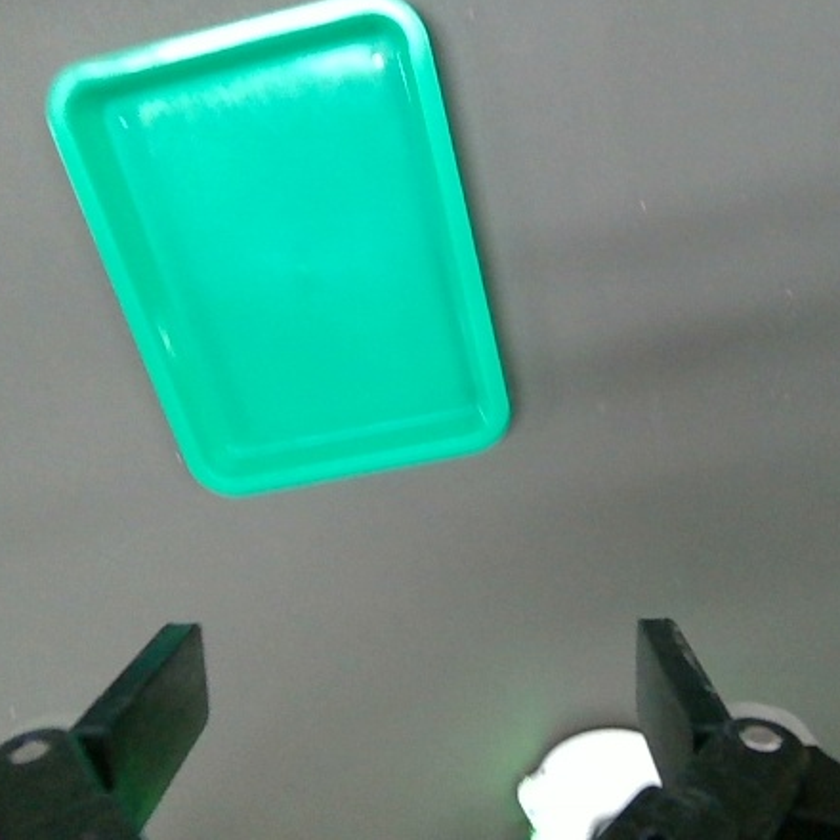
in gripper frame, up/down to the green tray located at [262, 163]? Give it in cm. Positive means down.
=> -19.2
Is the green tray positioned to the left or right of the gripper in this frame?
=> left
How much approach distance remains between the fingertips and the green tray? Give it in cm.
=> 38.2
